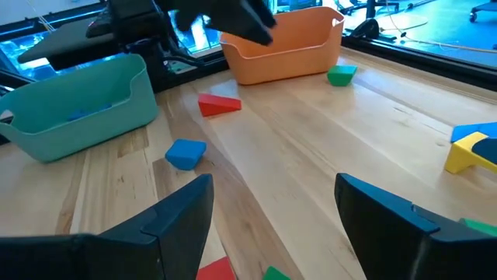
left/right + up/down from the tool axis to the green block @ (340, 73) 11.6 centimeters to the right and 1.7 centimeters up, then it's aligned.
need to line the fingers up with the red block @ (214, 105), which way, left or right? It's left for the red block @ (214, 105).
Is the gap between the fingertips and the small blue block @ (187, 150) smaller than 31 centimeters? Reply YES or NO. YES
